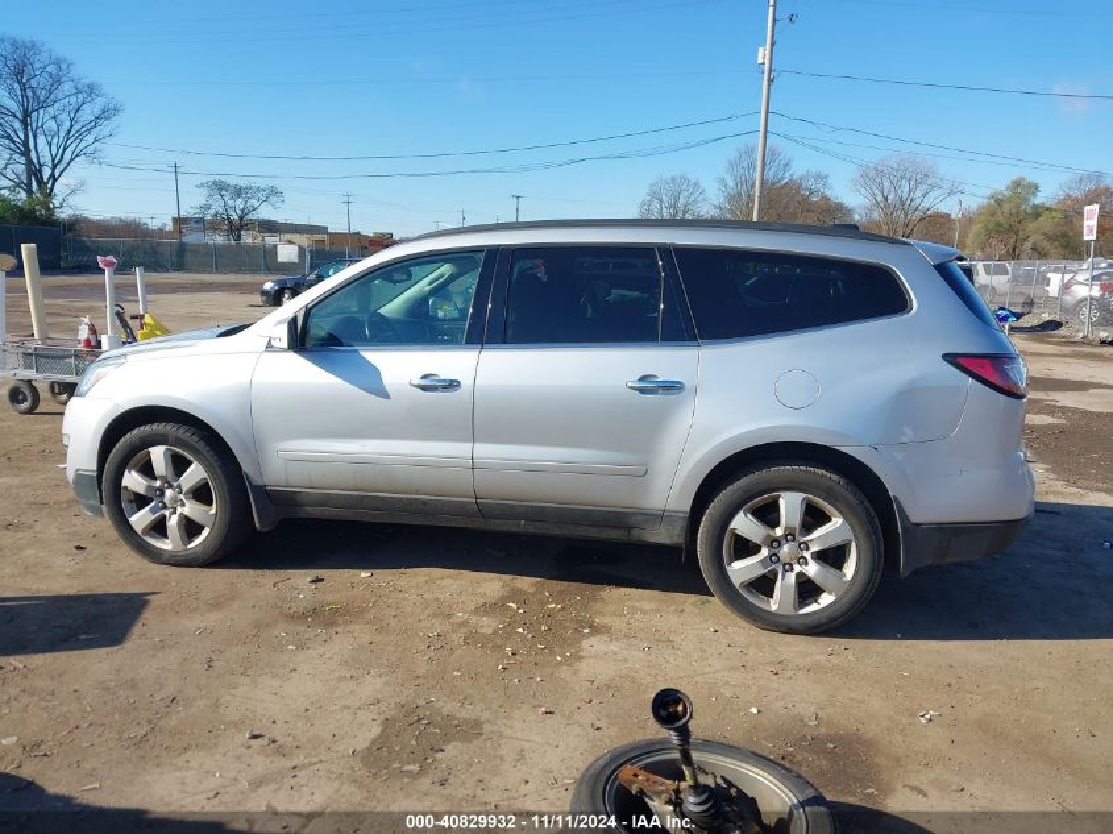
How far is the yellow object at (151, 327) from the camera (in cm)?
881.2
